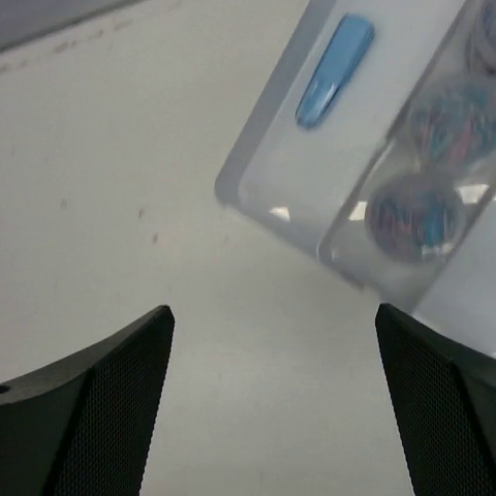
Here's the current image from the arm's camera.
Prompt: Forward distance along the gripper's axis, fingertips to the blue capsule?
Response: Approximately 213 millimetres.

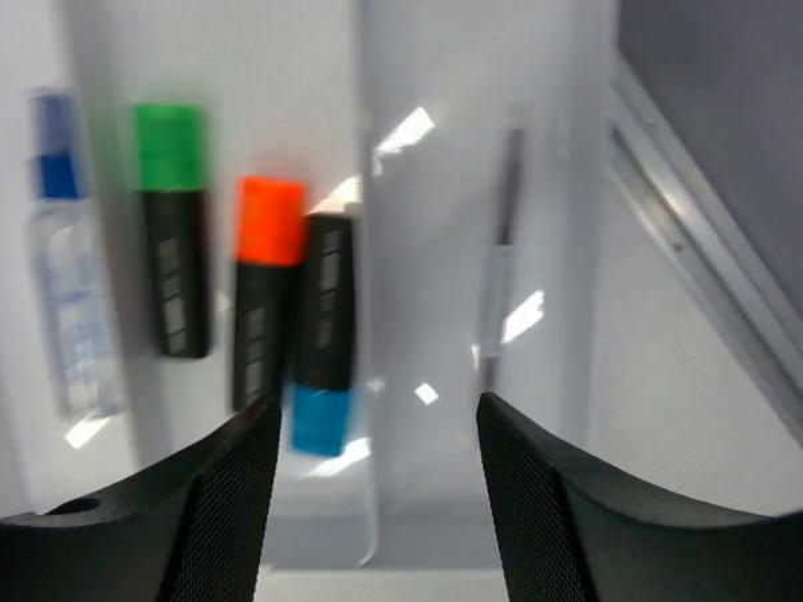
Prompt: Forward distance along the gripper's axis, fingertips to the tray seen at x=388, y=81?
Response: Approximately 127 millimetres.

